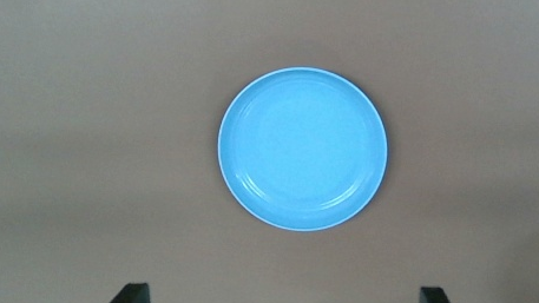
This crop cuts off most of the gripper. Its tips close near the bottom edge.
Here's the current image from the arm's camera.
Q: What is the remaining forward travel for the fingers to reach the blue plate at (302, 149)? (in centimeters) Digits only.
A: 39.3
